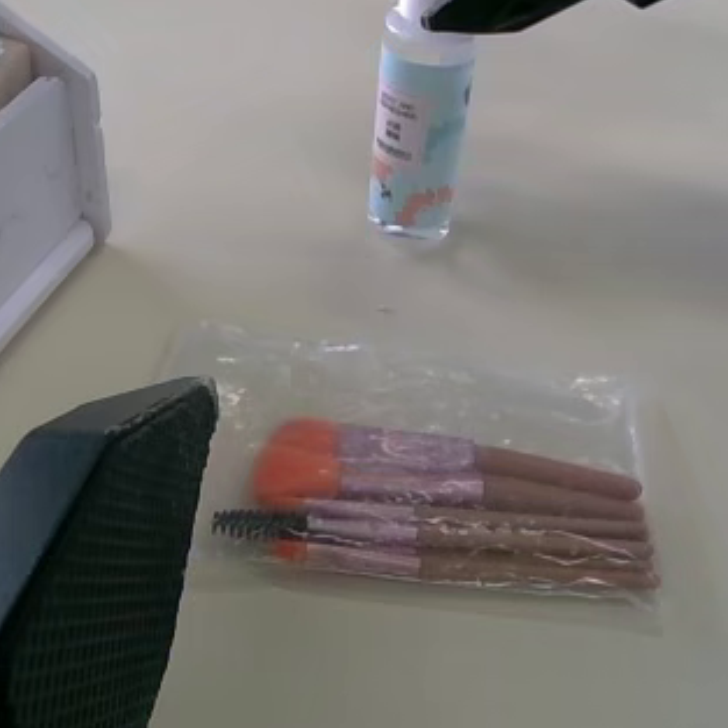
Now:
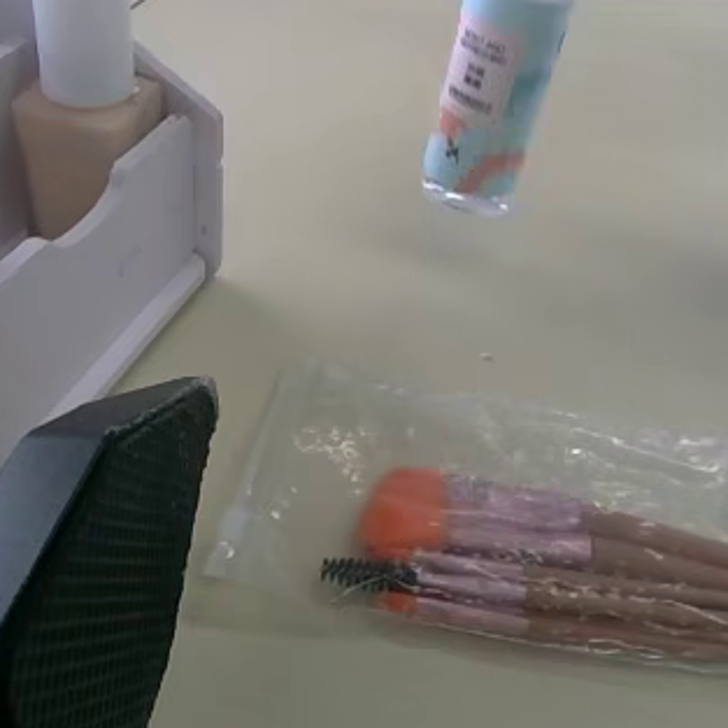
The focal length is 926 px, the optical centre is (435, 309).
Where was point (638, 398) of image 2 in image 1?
[534, 341]
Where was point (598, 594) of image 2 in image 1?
[489, 529]
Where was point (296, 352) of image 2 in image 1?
[189, 313]
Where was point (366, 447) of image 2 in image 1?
[259, 402]
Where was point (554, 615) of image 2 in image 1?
[445, 552]
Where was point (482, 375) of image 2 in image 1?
[378, 326]
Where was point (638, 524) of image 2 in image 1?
[531, 461]
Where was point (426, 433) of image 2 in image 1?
[321, 385]
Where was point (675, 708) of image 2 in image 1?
[565, 634]
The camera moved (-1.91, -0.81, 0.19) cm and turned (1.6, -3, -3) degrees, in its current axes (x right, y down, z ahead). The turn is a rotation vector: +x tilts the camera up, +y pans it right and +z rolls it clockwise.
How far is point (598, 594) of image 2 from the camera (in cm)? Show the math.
Match in image 1: (489, 529)
Lens distortion: small
With the camera's turn undone = (489, 529) rotated by (-1.6, 3, 3) degrees = (526, 561)
Shift in x = 526 - 598 = -72 px
Pixels from centre = 526 - 435 = 91 px
Depth = (focal length × move right - pixels from centre × move ahead) / shift = (926 × (-1.91) - 91 × 0.19) / (-72) = (-1768.66 - 17.29) / (-72) = -1785.95 / (-72) = 24.8 cm
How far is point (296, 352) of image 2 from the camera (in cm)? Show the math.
Match in image 1: (189, 313)
Lens distortion: small
With the camera's turn undone = (189, 313) rotated by (-1.6, 3, 3) degrees = (240, 327)
Shift in x = 240 - 296 = -56 px
Pixels from centre = 240 - 435 = -195 px
Depth = (focal length × move right - pixels from centre × move ahead) / shift = (926 × (-1.91) - (-195) × 0.19) / (-56) = (-1768.66 - (-37.05)) / (-56) = -1731.61 / (-56) = 30.9 cm
